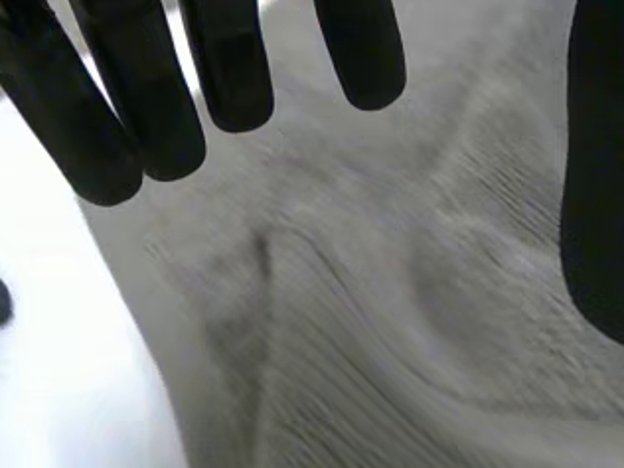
1. How far is pixel (12, 457) from where the picture was taken? Tell me briefly.
About 258 mm.
2. What is the true 3D distance from pixel (54, 220) to pixel (10, 309)? Answer in a sentence.
That's roughly 80 mm.
3. Is pixel (10, 309) nearer to the camera than pixel (28, 461), or the other way round? Answer in a sentence.
Pixel (28, 461) is closer.
4. Please report the distance between the lens and pixel (8, 368). Answer in a sentence.
The depth is 304 mm.
5. Let me know the depth of pixel (10, 297). Tell me briefly.
Depth: 351 mm.
6. How far apart are pixel (12, 457) and pixel (10, 297) in real space, point to point? Tell me briefly.
Around 110 mm.
7. How far is pixel (54, 220) from where the picture was taken? Tell me briefly.
410 mm or so.
